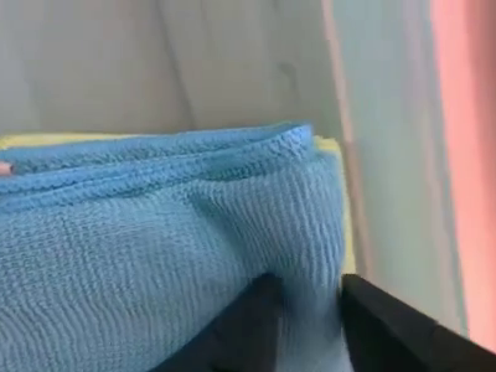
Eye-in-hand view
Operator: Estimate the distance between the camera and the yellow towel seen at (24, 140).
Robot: Maybe 141 millimeters.
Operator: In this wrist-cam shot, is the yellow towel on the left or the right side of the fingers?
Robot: Left, I think.
